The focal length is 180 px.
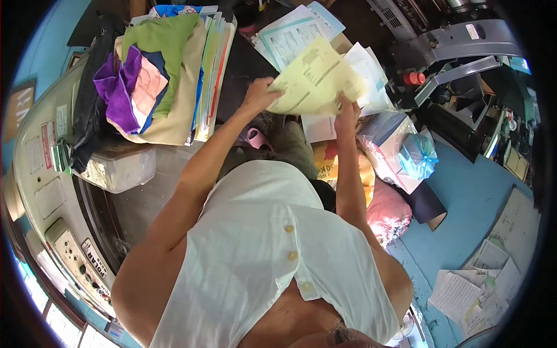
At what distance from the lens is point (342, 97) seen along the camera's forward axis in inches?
18.81

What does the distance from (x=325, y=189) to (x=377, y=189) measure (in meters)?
0.820

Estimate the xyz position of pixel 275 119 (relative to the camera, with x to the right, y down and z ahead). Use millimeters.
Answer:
(24, -378, 1324)

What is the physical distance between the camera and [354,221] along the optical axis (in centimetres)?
40.1

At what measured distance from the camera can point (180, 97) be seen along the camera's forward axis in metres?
0.283

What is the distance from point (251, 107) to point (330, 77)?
0.256 metres

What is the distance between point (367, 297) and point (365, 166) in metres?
0.810

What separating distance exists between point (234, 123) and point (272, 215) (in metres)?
0.233

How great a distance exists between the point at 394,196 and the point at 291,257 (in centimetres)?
106.1

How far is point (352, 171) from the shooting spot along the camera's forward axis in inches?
17.76

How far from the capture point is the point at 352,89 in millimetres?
445

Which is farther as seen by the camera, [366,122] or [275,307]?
[366,122]

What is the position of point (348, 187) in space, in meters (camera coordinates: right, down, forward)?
(0.206, 0.052, 0.450)

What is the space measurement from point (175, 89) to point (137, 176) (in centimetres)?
25.1

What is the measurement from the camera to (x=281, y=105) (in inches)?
19.21

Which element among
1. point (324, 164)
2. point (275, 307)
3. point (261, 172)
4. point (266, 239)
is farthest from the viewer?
point (324, 164)

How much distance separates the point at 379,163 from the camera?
0.869 metres

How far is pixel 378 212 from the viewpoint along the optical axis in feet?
3.018

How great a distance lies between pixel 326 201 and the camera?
1.557ft

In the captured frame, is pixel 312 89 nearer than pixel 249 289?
No

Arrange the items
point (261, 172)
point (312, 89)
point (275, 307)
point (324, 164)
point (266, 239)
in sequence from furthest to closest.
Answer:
point (324, 164) → point (312, 89) → point (261, 172) → point (266, 239) → point (275, 307)

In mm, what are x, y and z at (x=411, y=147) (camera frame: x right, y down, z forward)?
(542, -81, 532)

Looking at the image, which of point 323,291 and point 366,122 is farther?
point 366,122
